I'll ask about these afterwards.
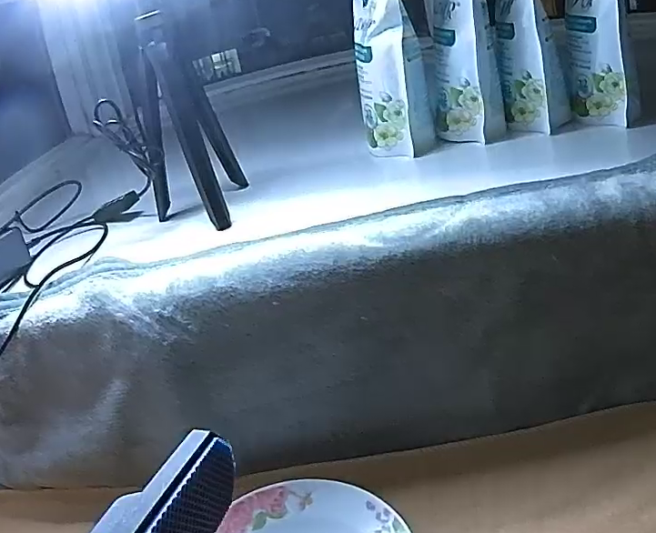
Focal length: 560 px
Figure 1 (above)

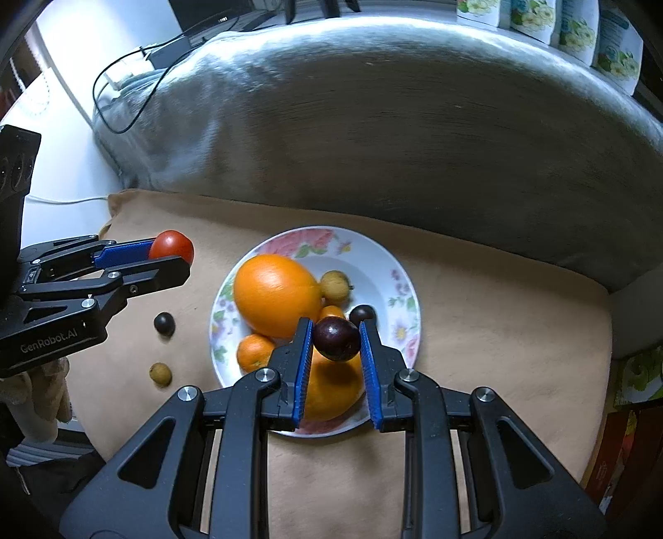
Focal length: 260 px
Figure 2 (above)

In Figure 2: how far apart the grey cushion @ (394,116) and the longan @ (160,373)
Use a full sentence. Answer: The grey cushion @ (394,116) and the longan @ (160,373) are 31.4 centimetres apart.
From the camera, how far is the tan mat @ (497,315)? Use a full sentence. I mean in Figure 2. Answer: The tan mat @ (497,315) is at a depth of 18.8 centimetres.
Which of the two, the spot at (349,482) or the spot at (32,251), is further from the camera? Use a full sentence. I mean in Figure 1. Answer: As for the spot at (349,482) and the spot at (32,251), the farther away is the spot at (32,251).
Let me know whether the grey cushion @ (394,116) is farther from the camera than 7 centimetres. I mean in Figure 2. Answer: yes
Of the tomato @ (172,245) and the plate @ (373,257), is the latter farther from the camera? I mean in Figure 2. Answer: yes
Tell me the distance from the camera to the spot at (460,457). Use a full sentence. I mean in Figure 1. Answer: The spot at (460,457) lies at roughly 39.5 centimetres from the camera.
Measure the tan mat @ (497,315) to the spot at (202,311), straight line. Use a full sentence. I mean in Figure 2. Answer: The segment joining the tan mat @ (497,315) and the spot at (202,311) has a length of 29.6 centimetres.
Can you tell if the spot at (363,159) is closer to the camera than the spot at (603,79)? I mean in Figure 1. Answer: no
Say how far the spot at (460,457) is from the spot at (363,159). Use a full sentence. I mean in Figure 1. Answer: Measured point to point, the spot at (460,457) and the spot at (363,159) are 27.6 centimetres apart.
